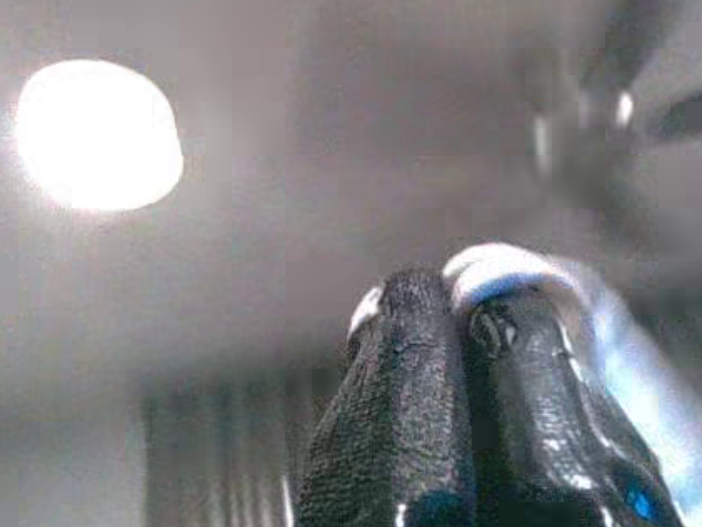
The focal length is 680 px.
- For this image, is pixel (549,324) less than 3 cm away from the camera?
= no
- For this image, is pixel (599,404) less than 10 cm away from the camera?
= yes
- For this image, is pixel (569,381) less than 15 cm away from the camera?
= yes
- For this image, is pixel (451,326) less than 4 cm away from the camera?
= no
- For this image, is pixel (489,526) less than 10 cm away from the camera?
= yes
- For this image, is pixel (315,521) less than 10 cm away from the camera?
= yes
